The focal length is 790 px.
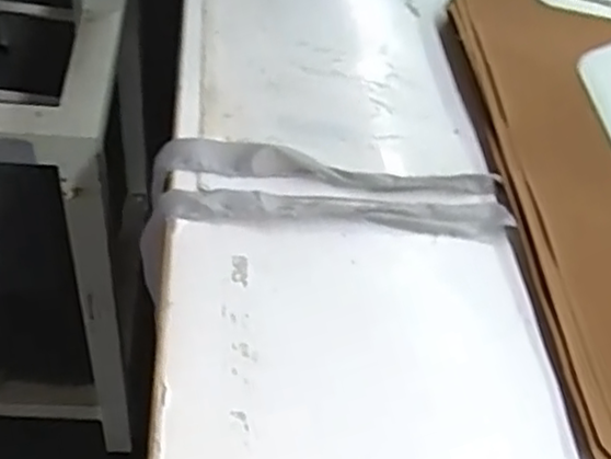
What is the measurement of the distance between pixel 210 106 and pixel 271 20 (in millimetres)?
131

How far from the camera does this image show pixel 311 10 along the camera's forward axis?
26.21 inches

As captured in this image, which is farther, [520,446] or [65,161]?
[65,161]

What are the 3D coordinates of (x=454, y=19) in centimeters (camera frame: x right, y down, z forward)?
(11.9, -16.8, 65.0)

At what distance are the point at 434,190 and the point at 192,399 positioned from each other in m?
0.22

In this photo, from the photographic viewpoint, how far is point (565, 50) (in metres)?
0.60

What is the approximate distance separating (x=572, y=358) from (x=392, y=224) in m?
0.13

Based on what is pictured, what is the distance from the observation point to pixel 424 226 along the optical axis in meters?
0.50

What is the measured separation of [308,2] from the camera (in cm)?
67.2

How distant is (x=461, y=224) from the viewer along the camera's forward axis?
1.675 feet

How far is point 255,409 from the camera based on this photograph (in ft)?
1.32

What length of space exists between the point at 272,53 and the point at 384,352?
28.2 cm

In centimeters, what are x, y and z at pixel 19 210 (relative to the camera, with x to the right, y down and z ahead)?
(-39.6, -2.6, 106.8)

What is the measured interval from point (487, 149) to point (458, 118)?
0.131 ft

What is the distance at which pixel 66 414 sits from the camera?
40.07 inches

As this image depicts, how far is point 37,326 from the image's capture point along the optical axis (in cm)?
101.5

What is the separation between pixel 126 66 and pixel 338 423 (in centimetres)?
82.2

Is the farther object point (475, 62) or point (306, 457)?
point (475, 62)

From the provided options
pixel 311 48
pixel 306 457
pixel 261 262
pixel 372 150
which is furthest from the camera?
pixel 311 48

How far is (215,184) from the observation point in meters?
0.50

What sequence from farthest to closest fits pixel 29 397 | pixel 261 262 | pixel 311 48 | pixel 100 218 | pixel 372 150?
pixel 29 397
pixel 100 218
pixel 311 48
pixel 372 150
pixel 261 262

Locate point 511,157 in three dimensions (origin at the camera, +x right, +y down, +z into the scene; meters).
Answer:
(0.138, -0.048, 0.539)

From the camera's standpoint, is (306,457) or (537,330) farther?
(537,330)
